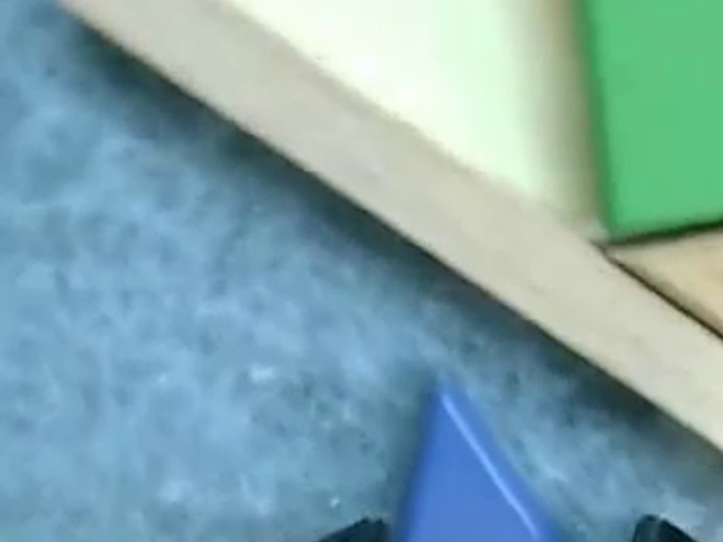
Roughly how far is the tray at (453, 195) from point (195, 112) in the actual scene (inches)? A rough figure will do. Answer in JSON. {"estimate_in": 1}
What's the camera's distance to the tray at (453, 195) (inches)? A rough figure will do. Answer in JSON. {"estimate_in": 4}
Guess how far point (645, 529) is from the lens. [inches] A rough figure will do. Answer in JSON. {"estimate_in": 5}
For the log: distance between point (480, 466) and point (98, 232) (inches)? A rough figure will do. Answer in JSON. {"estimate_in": 2}
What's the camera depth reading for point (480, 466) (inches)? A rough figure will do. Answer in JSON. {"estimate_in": 4}
